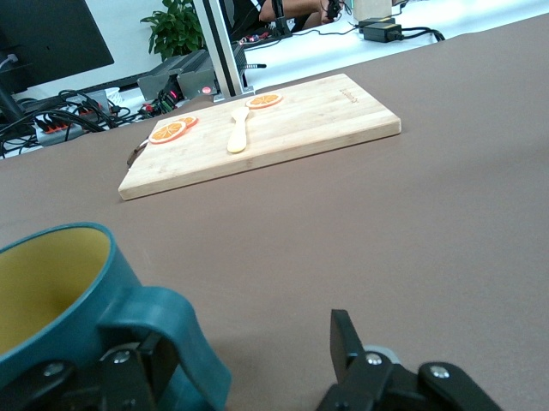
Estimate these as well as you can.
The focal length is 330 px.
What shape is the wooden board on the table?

The board is a flat rectangle.

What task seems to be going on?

The robot seems to be picking up or moving the mug by its handle.

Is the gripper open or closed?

It is open.

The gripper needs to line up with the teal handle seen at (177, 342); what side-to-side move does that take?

left 26 mm

